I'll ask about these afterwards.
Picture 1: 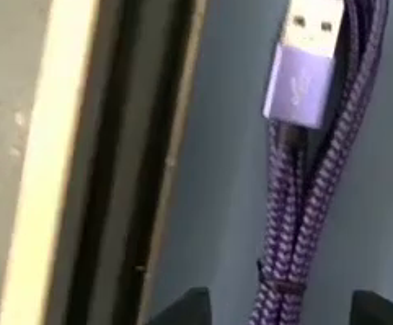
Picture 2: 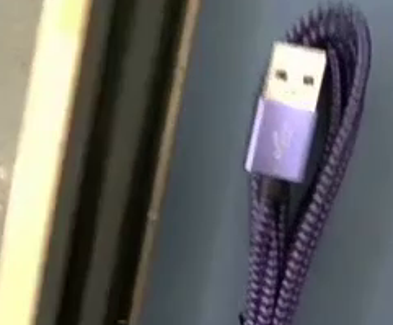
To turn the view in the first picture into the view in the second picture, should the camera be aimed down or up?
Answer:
up
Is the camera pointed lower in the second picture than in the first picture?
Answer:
no
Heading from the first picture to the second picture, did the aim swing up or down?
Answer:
up
